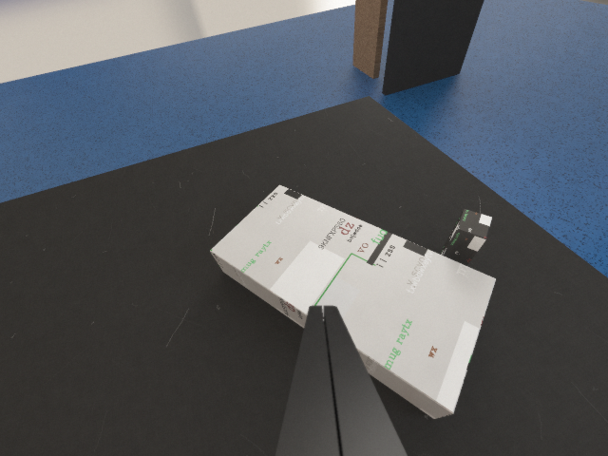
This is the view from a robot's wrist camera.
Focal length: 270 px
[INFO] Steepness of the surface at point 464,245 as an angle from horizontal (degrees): 90°
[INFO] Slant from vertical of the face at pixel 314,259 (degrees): 90°
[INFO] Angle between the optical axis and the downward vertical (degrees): 40°
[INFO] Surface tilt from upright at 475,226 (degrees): 90°
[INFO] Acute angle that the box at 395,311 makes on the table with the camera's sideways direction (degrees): 36°
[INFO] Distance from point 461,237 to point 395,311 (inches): 3.6 inches
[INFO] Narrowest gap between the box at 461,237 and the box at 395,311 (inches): 0.5 inches
